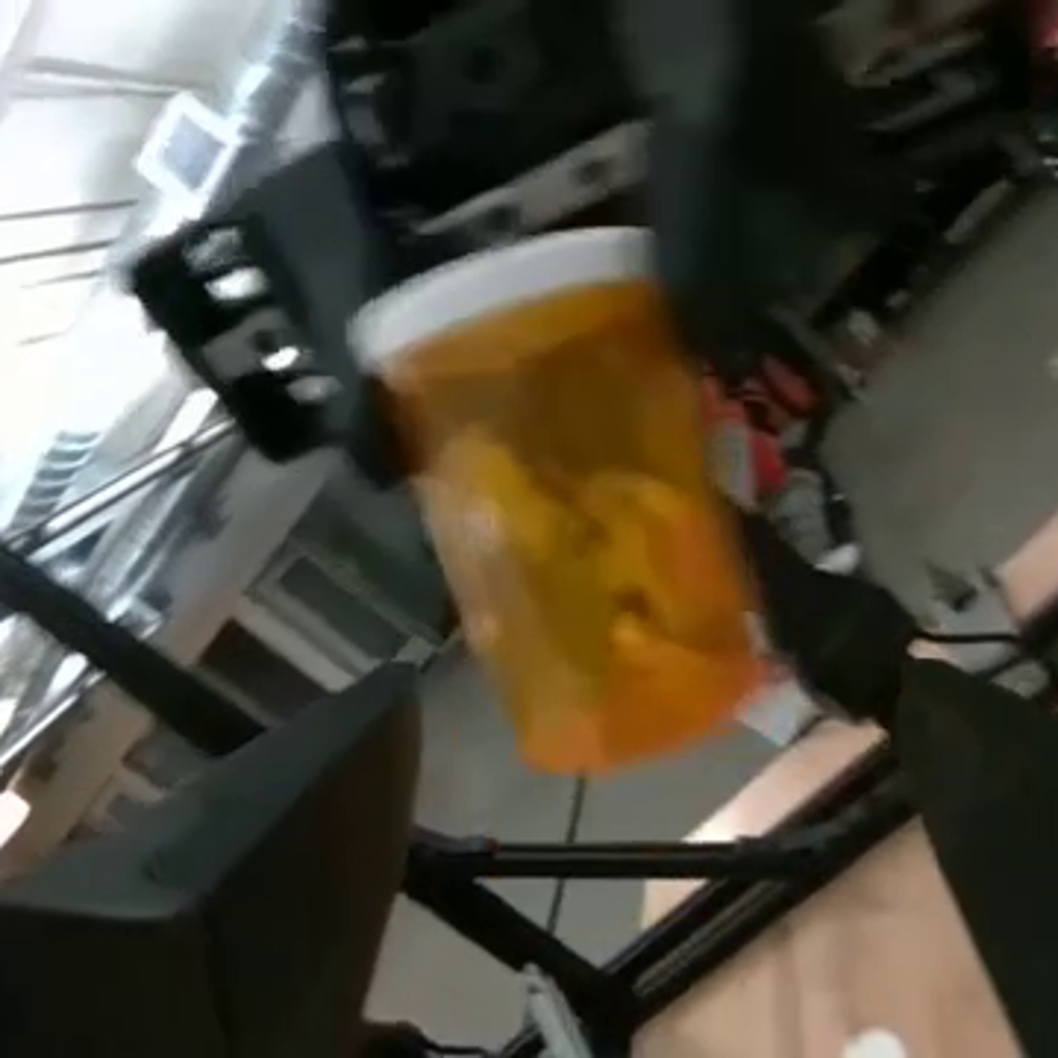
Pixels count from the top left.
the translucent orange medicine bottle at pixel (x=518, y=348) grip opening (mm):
38
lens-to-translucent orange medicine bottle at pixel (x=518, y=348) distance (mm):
121
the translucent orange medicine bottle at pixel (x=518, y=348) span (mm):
71
